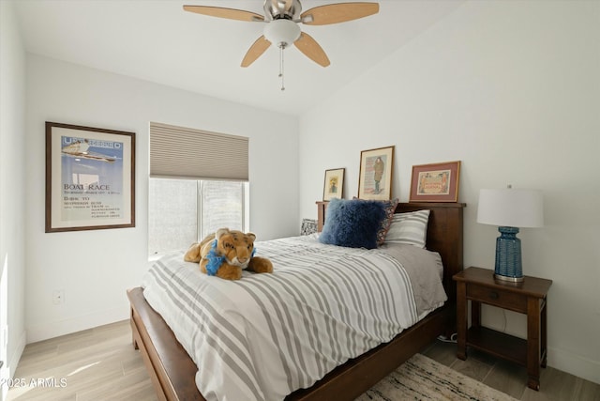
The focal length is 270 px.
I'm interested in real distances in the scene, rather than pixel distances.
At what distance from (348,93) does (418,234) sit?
76.7 inches

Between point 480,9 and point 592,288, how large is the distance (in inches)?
88.5

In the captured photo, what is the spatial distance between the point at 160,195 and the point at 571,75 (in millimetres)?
3655

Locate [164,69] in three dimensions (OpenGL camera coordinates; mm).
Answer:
(-1322, 1281, -2621)

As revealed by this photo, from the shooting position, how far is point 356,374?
1.42 meters

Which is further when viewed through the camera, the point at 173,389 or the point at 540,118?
the point at 540,118

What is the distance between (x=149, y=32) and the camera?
85.3 inches

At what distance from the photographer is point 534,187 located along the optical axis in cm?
198

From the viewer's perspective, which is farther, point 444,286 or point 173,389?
point 444,286

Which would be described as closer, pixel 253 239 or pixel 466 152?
pixel 253 239

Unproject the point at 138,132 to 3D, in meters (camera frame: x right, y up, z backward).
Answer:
(-1.64, 0.69, -2.73)

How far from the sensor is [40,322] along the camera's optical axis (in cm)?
228

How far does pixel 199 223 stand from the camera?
3227mm

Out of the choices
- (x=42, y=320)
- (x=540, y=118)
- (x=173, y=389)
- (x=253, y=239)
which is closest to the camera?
(x=173, y=389)

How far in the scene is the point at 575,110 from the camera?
1805 millimetres

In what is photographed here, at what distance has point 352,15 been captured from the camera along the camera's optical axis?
5.56ft

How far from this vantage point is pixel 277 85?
124 inches

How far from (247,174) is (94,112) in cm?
168

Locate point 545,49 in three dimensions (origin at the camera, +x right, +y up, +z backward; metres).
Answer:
(1.76, 1.08, -1.92)

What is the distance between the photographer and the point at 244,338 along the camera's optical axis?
3.48 feet

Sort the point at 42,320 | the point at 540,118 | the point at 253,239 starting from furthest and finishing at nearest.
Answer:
the point at 42,320 → the point at 540,118 → the point at 253,239

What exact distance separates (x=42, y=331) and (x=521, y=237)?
13.0 feet

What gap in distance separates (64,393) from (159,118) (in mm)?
2380
